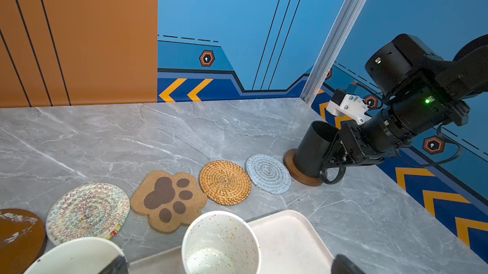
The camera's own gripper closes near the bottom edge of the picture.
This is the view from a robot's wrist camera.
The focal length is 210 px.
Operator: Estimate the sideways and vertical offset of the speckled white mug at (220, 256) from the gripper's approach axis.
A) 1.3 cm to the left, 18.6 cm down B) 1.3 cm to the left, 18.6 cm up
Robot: A) 1.3 cm to the left, 18.6 cm down
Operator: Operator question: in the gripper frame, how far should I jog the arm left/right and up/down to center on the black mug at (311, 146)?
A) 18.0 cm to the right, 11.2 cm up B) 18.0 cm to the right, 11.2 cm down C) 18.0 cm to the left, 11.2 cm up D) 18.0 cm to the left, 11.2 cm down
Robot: B) 18.0 cm to the right, 11.2 cm down
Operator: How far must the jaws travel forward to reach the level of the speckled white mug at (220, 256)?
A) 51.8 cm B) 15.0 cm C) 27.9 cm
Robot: B) 15.0 cm
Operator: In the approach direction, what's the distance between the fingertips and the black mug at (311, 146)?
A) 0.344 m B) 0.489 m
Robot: A) 0.344 m
